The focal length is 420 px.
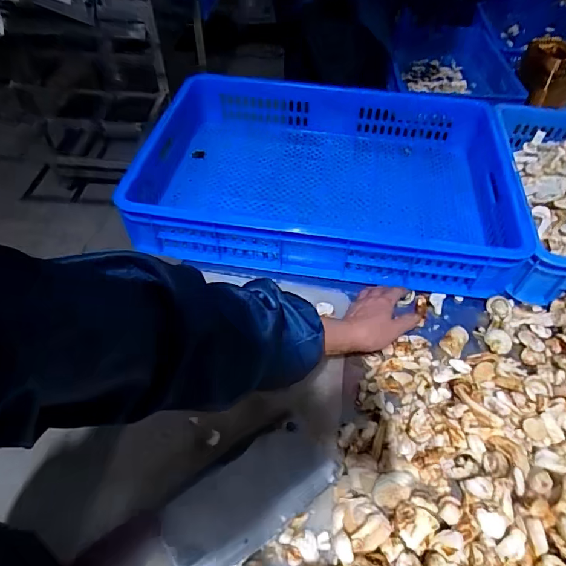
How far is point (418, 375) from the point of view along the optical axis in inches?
21.46

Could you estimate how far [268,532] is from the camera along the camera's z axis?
16.74 inches

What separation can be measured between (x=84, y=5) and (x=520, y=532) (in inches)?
65.08

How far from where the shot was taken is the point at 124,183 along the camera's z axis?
0.602m

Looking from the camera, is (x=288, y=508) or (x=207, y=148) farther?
(x=207, y=148)

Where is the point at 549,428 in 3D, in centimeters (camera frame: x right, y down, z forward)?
(30.6, 16.7, 47.8)

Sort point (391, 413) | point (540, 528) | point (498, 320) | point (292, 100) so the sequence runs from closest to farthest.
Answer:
point (540, 528), point (391, 413), point (498, 320), point (292, 100)

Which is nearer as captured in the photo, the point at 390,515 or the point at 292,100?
the point at 390,515

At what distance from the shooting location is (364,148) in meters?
0.860

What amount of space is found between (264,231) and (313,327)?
213mm

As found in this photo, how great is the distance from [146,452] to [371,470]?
255 millimetres

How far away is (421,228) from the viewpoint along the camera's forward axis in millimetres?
694

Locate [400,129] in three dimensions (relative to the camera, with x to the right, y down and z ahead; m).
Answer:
(0.237, -0.312, 0.846)

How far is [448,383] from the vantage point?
0.533m

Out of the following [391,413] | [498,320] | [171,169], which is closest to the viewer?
[391,413]

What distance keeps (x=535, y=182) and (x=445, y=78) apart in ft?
3.361

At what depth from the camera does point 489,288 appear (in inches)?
24.14

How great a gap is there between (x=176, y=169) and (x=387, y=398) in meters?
0.528

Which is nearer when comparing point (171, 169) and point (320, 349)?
point (320, 349)

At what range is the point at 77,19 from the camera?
4.439 ft

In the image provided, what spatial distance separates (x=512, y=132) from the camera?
2.675 feet

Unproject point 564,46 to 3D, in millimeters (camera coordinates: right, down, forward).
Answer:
(937, -786, 1389)

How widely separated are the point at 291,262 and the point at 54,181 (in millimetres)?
1598
